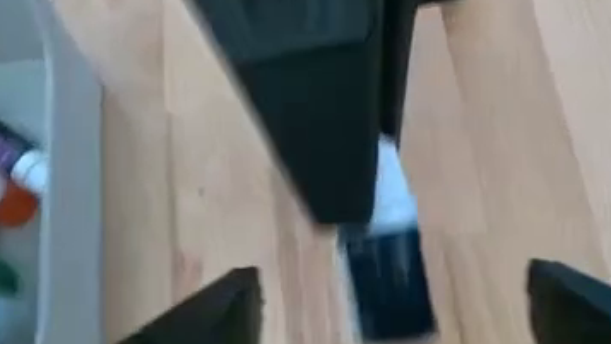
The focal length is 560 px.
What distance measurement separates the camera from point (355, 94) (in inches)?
3.80

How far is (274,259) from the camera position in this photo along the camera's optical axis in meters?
0.24

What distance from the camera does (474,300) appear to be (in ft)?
0.74

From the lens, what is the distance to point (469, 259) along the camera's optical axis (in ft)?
0.76

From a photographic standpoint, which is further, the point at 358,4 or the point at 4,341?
the point at 4,341

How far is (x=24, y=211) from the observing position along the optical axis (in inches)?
9.90

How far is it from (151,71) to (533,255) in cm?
19.9

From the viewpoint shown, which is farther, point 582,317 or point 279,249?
point 279,249

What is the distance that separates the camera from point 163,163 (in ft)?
0.86

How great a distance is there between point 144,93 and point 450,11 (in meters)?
0.16

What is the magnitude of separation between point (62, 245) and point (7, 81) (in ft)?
0.39

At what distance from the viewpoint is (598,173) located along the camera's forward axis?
0.788 feet

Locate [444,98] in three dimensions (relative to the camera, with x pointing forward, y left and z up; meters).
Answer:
(0.260, -0.066, 0.035)

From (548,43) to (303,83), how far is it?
0.21 metres

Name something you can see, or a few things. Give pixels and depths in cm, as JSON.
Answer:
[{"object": "whitish tray", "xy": [62, 88], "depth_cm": 22.2}]

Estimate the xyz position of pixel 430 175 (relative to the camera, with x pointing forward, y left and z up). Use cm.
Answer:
(24.7, -5.7, -0.2)

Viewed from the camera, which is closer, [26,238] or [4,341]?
[4,341]

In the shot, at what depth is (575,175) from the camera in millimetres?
241
